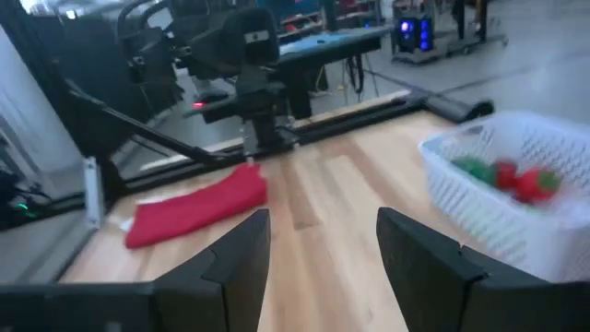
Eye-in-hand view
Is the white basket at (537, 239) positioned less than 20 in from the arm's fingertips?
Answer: yes
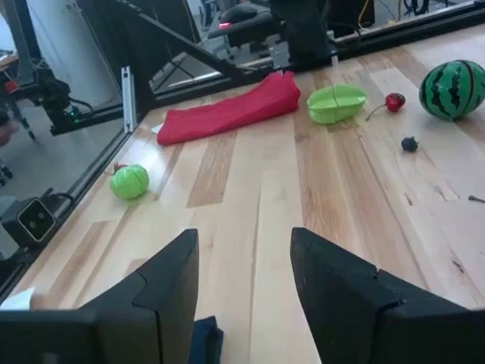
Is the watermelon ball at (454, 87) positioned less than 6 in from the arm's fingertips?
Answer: no
